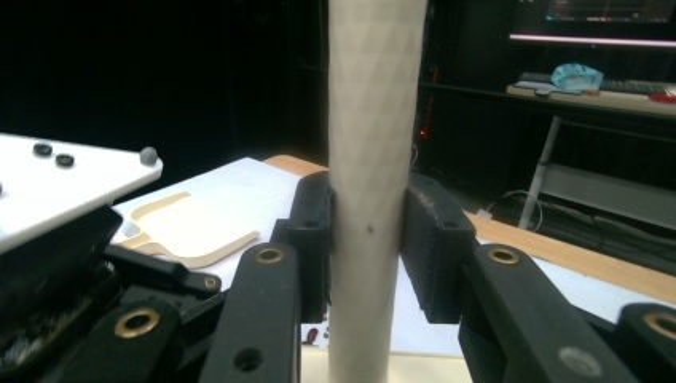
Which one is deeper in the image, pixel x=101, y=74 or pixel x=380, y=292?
pixel x=101, y=74

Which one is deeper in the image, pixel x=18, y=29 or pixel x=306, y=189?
pixel x=18, y=29

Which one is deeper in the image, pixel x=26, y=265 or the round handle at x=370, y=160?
pixel x=26, y=265

